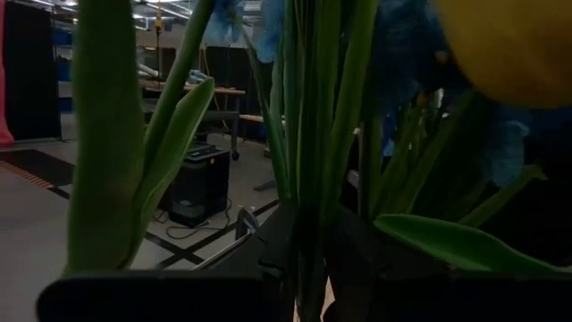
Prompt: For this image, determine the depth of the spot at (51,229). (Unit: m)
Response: Estimated at 1.9 meters.

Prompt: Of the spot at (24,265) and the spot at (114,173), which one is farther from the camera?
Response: The spot at (24,265) lies farther out.

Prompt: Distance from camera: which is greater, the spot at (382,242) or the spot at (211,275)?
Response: The spot at (382,242), it's more distant.

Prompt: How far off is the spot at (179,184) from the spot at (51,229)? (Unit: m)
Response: roughly 0.8 meters

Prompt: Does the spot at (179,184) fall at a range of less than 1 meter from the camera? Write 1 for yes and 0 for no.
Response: 0

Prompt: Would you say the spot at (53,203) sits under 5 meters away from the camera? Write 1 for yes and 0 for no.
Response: 1

